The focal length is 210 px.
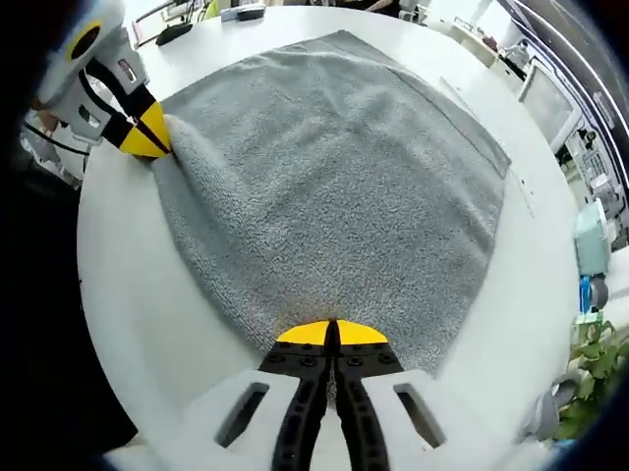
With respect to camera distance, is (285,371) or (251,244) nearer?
(285,371)

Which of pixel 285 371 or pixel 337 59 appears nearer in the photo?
pixel 285 371

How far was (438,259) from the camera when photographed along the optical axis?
13.8 cm

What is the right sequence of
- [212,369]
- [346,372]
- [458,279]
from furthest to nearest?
[458,279], [212,369], [346,372]

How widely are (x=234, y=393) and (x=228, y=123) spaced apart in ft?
0.595

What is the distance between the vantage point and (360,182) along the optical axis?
0.146 metres

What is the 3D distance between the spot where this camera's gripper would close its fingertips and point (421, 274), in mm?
60

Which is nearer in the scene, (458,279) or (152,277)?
(152,277)

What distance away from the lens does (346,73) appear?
19.0 cm

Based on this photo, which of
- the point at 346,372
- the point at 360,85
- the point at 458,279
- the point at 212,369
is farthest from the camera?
the point at 360,85

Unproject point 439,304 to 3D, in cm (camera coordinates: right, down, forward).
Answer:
(8.2, 5.4, 12.7)

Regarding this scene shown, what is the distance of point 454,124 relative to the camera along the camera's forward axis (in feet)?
0.661

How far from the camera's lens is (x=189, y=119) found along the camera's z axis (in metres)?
0.141

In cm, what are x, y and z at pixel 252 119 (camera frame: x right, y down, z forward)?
(-6.2, -9.3, 15.0)

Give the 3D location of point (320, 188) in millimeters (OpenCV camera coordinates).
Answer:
(-3, -28, 140)

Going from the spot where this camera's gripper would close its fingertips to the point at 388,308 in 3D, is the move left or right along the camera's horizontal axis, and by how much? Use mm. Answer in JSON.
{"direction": "right", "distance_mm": 29}

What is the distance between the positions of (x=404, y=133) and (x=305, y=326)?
17.7 cm

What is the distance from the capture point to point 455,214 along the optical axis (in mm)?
152

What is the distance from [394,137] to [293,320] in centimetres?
16.6

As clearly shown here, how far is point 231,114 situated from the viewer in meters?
0.149

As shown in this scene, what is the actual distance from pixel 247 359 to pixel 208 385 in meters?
0.038

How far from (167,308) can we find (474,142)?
35.0cm

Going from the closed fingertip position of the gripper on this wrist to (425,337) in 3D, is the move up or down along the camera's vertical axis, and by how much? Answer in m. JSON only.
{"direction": "down", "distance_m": 0.019}

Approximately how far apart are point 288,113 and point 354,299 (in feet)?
0.509

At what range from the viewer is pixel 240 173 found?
0.133m

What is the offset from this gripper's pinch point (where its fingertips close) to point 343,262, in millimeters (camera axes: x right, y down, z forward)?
(0, -35, 0)

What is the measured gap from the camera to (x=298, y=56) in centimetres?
18.4
